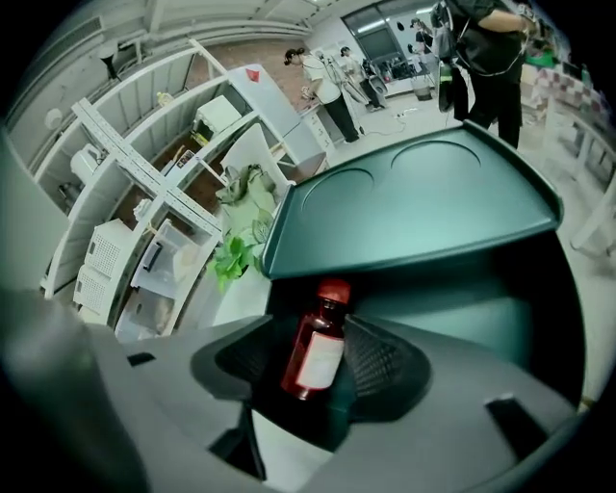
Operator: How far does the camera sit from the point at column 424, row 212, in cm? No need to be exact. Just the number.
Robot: 8
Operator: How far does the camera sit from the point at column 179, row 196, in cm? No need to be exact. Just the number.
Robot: 67
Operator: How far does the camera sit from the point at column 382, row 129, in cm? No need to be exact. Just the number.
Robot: 161
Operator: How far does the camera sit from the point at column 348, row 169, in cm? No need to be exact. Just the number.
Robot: 15
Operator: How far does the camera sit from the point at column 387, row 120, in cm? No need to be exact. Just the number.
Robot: 167
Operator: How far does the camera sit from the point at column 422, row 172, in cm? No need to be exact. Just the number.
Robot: 10
